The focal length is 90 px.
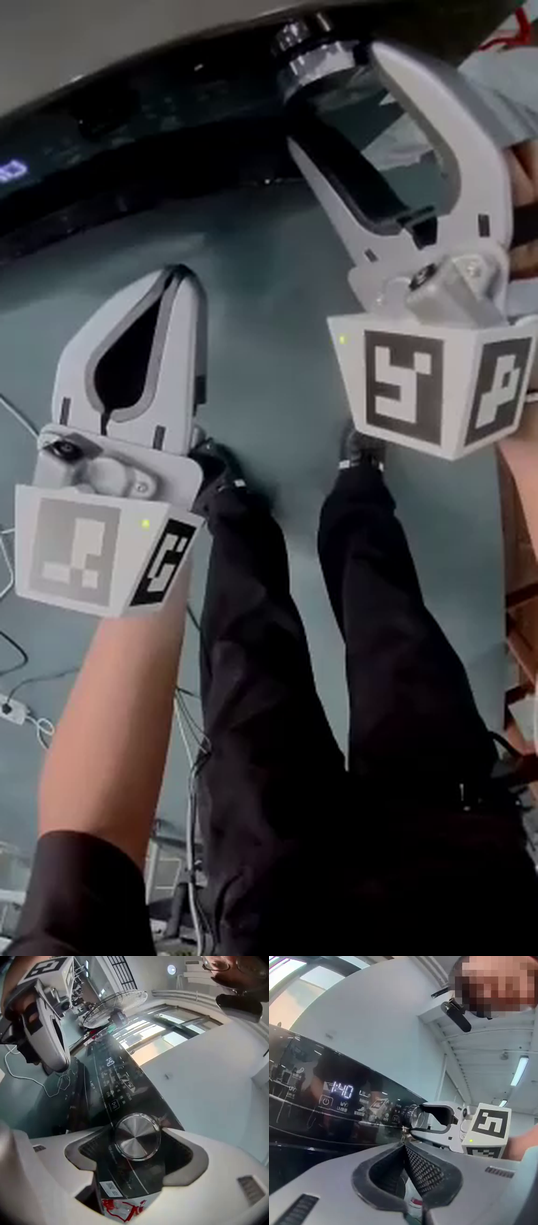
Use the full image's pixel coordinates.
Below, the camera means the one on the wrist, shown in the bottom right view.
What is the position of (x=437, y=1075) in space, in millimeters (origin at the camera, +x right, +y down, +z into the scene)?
(723, -329, 1886)

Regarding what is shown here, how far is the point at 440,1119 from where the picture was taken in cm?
23.4

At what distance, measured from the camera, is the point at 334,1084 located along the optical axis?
11.4 centimetres

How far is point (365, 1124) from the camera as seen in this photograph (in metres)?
0.15

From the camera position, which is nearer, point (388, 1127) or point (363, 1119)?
point (363, 1119)

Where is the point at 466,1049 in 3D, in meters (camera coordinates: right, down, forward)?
(1.554, -1.041, 1.931)

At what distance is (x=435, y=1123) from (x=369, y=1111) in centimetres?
246.7

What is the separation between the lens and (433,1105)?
230mm

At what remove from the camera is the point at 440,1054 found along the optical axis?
196.4 cm

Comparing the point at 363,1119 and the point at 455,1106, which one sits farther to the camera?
the point at 455,1106

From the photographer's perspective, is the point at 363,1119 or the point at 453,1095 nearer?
the point at 363,1119

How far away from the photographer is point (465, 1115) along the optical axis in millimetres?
162

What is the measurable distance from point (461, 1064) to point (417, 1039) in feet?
6.32

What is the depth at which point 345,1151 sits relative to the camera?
107mm

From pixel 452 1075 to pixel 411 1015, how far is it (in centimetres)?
219.5

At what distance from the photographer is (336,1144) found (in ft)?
0.34

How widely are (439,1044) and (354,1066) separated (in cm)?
225.7

